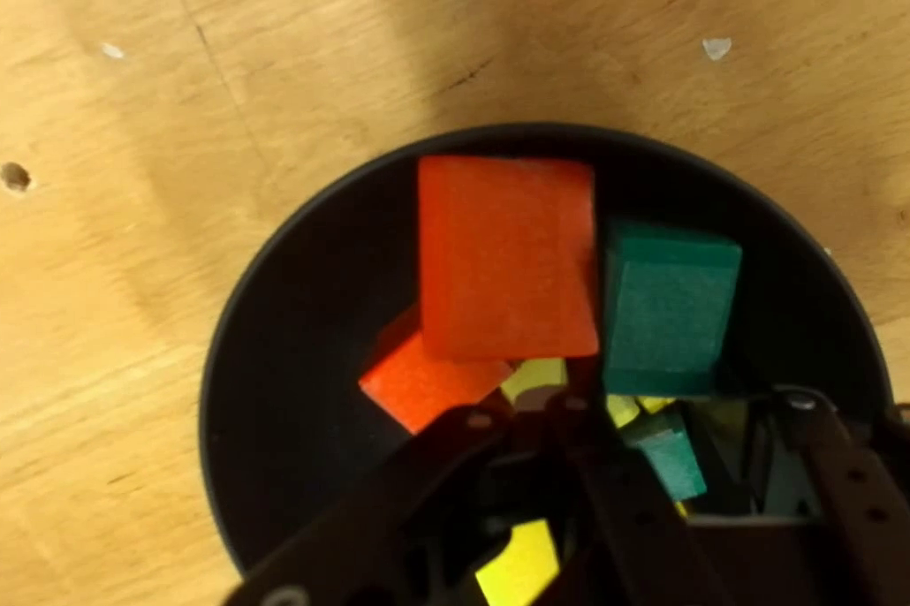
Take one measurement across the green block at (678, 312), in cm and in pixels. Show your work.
Actual span: about 3.0 cm
Opposite edges: (604, 306), (728, 316)
Span in pixels = sqrt((728 - 604)^2 + (316 - 306)^2) = 124 px
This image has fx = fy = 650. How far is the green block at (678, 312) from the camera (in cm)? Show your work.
Distance from the camera = focal length * actual span / span in pixels = 650 * 3.0 / 124 = 15.7 cm
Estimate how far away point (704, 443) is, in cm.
18.9
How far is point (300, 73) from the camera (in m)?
0.198
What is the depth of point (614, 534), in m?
0.084
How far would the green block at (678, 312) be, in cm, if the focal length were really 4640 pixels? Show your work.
Distance from the camera = focal length * actual span / span in pixels = 4640 * 3.0 / 124 = 112.3 cm
